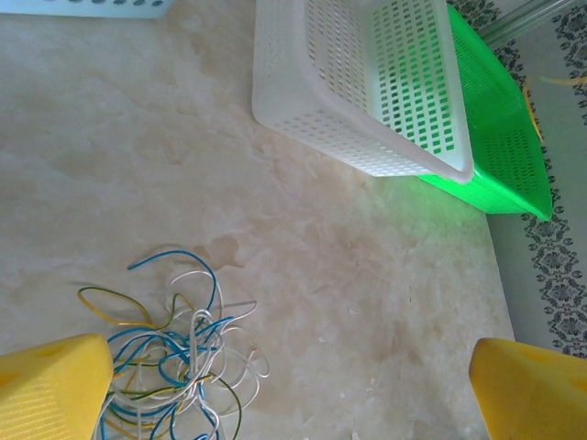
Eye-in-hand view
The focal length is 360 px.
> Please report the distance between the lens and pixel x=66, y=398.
Estimated at 78 millimetres.
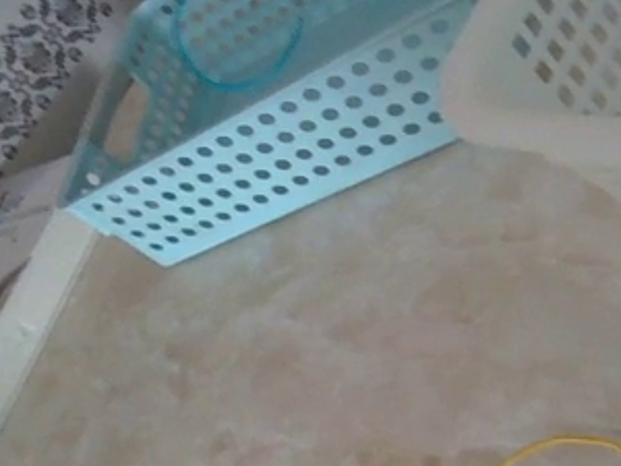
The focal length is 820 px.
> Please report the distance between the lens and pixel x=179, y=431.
Estimated at 445 millimetres.
